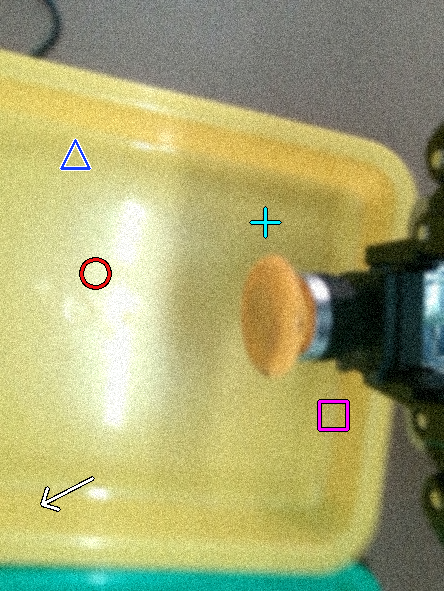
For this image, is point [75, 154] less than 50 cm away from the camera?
yes
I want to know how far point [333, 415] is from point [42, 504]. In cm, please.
18.3 cm
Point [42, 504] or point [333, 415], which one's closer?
point [42, 504]
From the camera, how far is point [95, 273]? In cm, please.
25.9 cm
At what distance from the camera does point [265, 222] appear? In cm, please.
27.5 cm
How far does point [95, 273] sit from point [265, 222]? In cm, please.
11.1 cm
